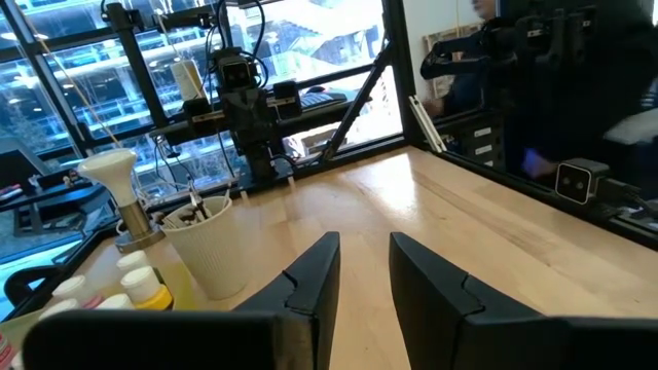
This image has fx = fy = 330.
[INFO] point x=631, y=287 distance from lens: 286 mm
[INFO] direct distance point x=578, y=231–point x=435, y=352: 395 mm
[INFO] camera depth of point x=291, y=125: 1208 mm
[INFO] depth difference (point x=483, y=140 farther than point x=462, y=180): 273 mm
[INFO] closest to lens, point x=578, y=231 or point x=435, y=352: Point x=435, y=352
